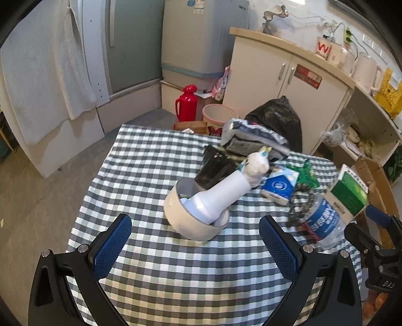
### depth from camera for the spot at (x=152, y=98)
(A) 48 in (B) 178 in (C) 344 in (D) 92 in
A

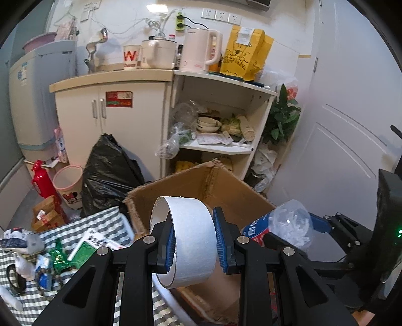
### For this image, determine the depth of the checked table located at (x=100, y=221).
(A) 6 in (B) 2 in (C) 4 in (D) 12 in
D

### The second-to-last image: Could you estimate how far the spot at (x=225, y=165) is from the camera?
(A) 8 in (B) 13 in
A

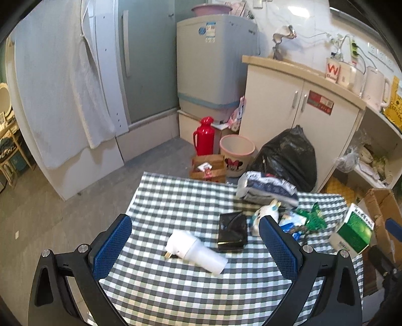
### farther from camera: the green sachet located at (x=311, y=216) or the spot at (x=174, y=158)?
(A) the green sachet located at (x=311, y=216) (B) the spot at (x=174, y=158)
B

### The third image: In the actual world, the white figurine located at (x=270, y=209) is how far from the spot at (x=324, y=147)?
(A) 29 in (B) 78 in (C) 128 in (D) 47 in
A

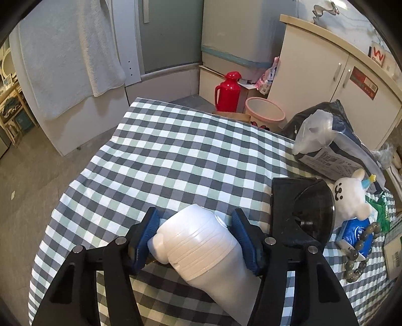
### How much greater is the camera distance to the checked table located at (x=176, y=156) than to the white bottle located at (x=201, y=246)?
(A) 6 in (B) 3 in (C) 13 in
B

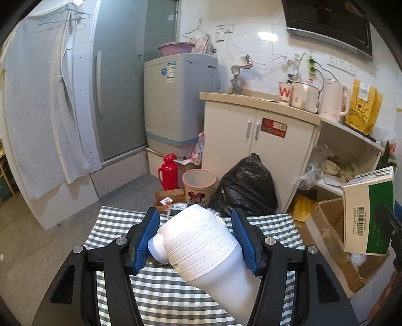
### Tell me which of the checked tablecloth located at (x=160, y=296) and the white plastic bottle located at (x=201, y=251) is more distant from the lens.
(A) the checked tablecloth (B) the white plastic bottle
A

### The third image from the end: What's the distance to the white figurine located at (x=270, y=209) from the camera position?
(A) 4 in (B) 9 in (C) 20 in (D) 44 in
B

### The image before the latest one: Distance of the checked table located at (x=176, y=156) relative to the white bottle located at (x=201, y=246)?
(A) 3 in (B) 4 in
B

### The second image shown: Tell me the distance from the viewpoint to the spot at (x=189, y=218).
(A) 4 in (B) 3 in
A

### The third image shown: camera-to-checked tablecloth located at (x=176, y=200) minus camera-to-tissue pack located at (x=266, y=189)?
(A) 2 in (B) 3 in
B

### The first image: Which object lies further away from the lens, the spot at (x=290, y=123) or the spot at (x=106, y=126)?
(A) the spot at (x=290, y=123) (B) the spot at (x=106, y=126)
B

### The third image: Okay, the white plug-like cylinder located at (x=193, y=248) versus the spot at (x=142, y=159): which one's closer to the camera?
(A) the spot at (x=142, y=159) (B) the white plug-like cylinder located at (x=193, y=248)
B

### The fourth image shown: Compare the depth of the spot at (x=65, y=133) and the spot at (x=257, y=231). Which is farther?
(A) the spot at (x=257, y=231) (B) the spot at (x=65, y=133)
B

